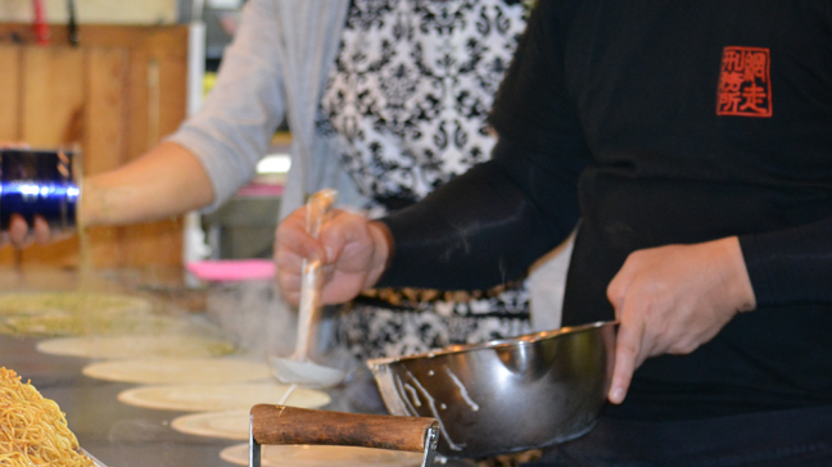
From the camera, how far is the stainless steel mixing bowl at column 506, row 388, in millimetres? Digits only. 1710
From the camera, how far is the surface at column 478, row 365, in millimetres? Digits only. 1710
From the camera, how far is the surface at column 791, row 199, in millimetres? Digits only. 1869
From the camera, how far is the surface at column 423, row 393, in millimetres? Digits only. 1748
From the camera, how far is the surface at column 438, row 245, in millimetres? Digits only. 2277
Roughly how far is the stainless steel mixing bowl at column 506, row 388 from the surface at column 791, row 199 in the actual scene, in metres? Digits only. 0.43
